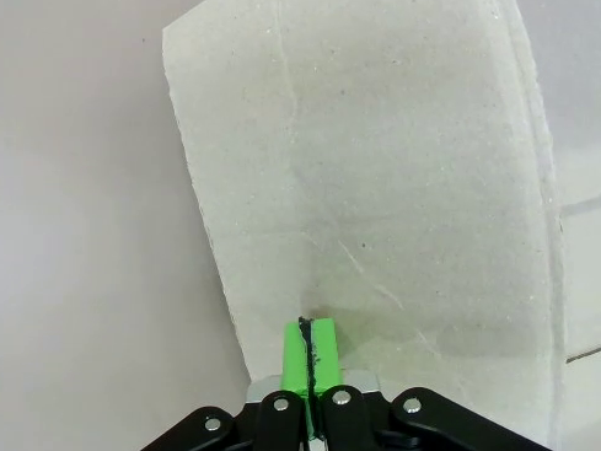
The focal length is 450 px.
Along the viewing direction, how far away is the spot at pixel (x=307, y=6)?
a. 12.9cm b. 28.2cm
a
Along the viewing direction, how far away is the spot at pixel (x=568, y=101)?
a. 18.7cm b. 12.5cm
a
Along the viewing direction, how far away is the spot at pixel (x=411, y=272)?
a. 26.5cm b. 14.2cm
b
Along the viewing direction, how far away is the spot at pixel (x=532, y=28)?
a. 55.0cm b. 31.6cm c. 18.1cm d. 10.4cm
c
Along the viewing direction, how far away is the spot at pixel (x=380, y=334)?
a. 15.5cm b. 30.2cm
a
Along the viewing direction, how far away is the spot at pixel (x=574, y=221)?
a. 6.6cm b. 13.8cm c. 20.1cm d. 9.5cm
c
